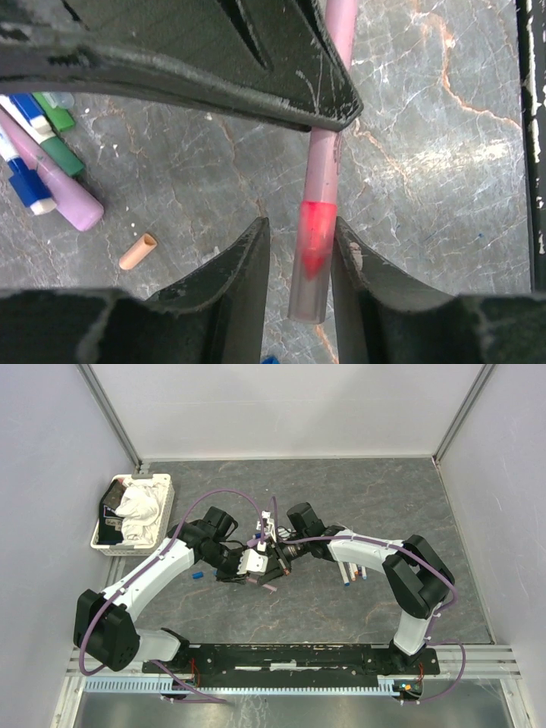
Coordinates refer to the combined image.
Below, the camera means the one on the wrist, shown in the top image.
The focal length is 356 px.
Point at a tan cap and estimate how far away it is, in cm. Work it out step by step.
Pixel: (139, 251)
Edge pixels: (122, 268), (153, 236)
Size in the image = sqrt((153 - 122)**2 + (268 - 236)**2) = 45 px
Real size ~ 3.3 cm
Distance = focal length * real size / size in the image = 356 * 3.3 / 45 = 26.1 cm
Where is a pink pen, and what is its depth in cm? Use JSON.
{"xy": [323, 159], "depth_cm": 11.6}
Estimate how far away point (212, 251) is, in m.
0.272
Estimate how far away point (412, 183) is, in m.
0.253
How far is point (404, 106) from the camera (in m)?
0.241
